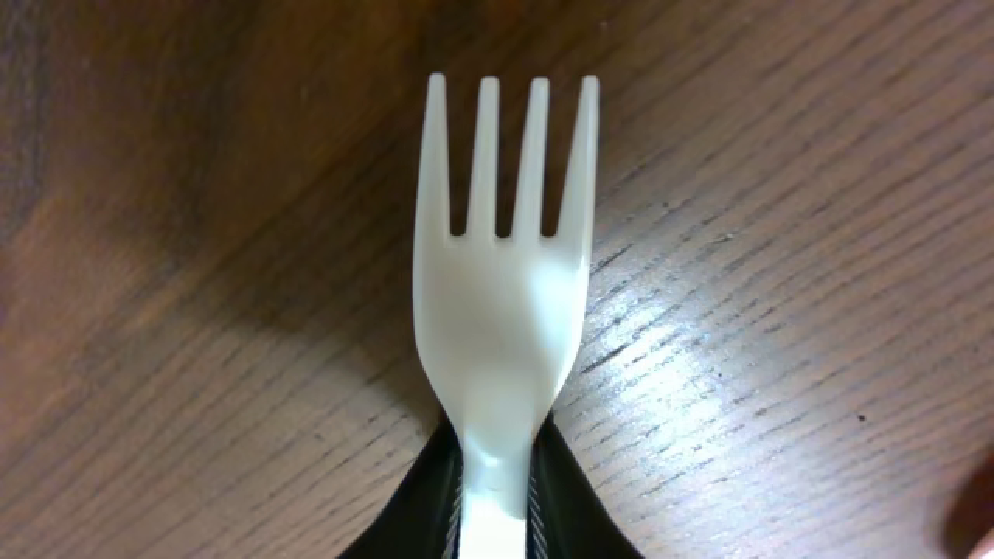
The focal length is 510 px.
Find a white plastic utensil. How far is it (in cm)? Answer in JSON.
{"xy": [499, 286], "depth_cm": 7.5}
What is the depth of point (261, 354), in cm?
8.6
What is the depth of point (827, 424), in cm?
9.4
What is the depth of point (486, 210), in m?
0.07
